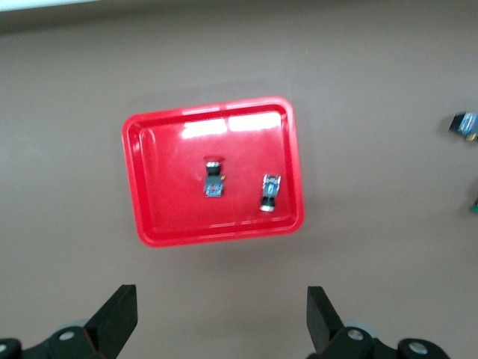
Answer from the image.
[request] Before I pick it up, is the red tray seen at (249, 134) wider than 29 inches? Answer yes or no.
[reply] no
